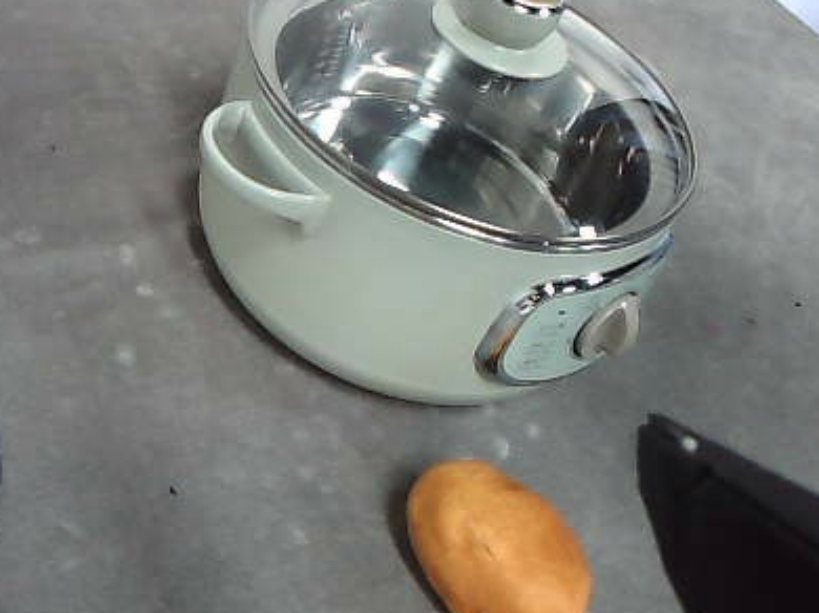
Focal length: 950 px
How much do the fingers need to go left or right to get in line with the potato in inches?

2.9 inches to the right, approximately.

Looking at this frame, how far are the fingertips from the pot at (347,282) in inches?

roughly 12.1 inches

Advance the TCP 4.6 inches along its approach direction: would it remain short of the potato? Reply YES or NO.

YES

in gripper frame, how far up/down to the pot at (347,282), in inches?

Move 3.6 inches down.

